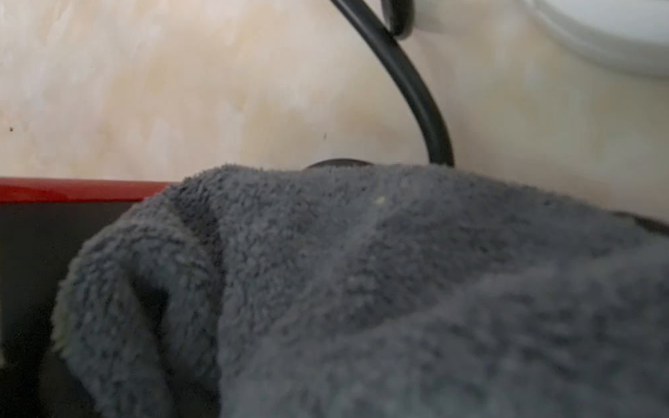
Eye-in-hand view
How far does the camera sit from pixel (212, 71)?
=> It's 173 millimetres away.
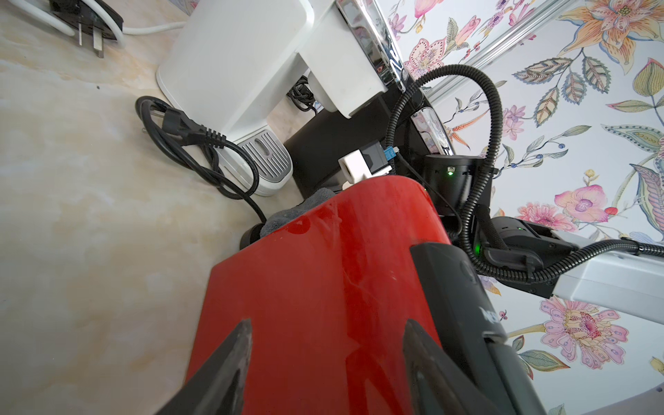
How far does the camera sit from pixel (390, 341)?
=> It's 102 millimetres away.
